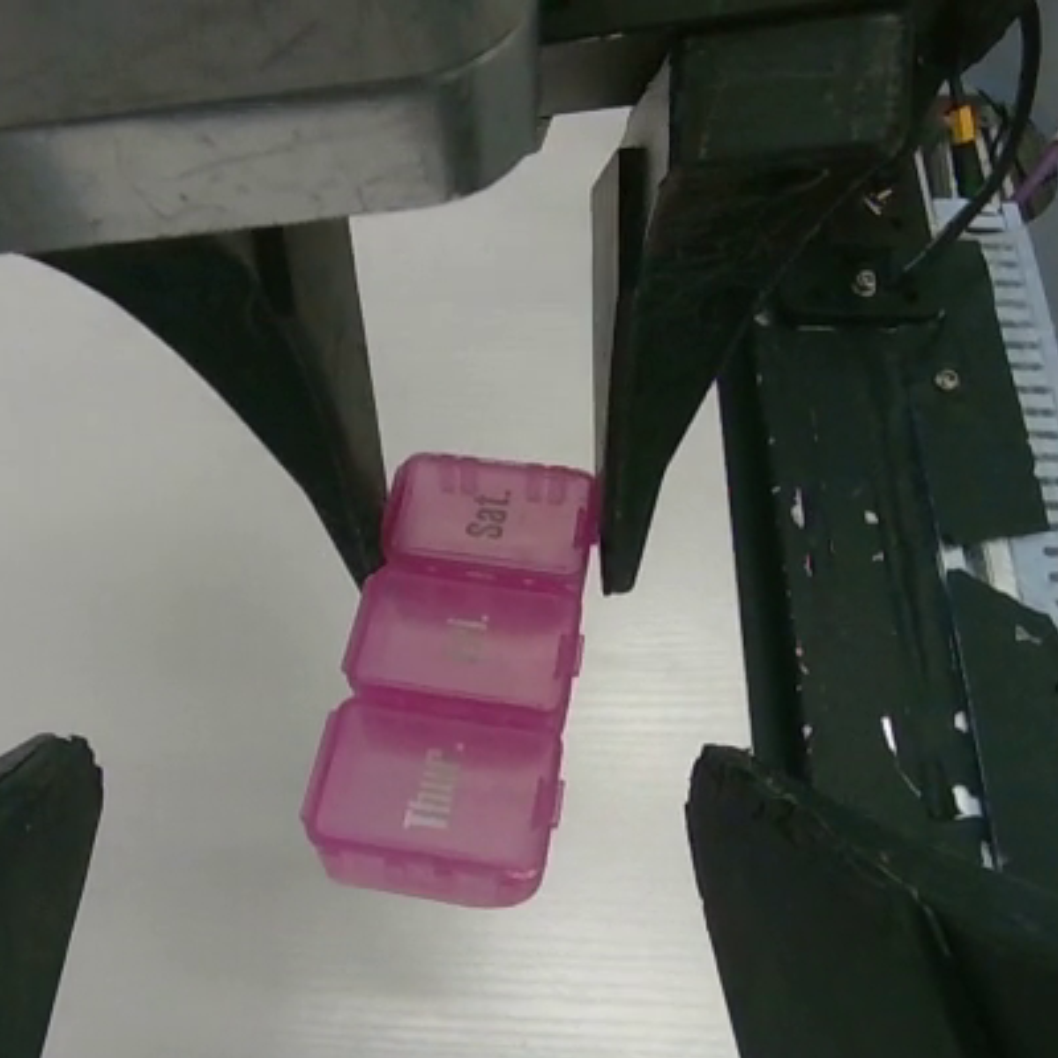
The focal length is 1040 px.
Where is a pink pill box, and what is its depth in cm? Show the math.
Location: (424, 805)
Edges: (311, 785), (553, 826)
Apparent size = √((553 − 311)² + (826 − 785)²) = 245 px
True size ≈ 3.9 cm
Depth = focal length × true size / apparent size = 1040 × 3.9 / 245 = 16.6 cm
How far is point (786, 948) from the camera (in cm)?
11.2
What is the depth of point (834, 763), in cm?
36.8
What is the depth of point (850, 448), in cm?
41.6
